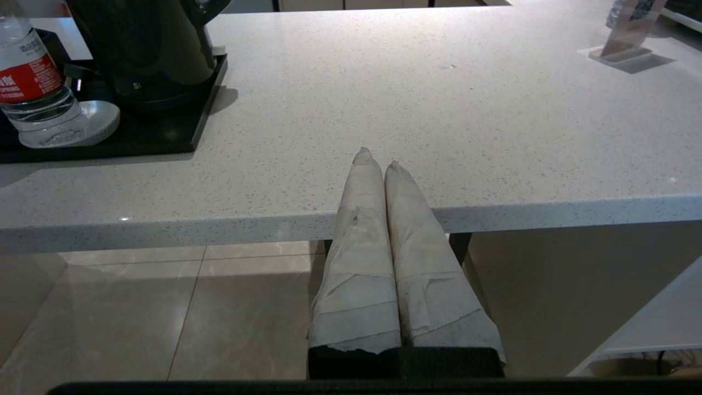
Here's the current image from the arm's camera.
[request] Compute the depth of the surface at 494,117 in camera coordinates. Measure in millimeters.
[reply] about 434 millimeters
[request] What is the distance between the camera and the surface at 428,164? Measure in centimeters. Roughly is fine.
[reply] about 37 centimeters
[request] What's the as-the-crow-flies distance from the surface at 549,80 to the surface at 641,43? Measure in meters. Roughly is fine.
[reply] about 0.21 meters
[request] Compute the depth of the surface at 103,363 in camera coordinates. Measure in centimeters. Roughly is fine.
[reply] about 103 centimeters
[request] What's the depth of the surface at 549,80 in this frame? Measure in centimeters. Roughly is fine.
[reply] about 50 centimeters
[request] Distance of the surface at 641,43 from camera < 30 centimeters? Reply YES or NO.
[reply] NO
